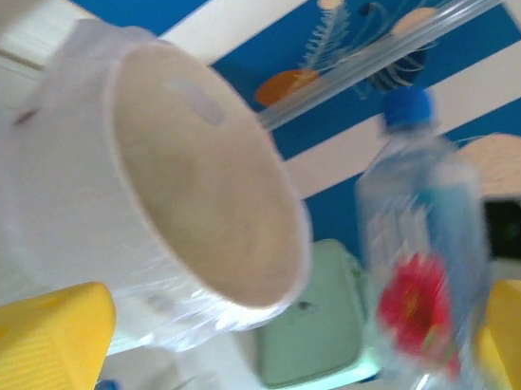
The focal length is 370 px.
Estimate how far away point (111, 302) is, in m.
0.10
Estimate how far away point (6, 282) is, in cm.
27.7
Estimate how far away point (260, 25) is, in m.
0.69
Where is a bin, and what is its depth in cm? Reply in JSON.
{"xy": [65, 210], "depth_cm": 23.1}
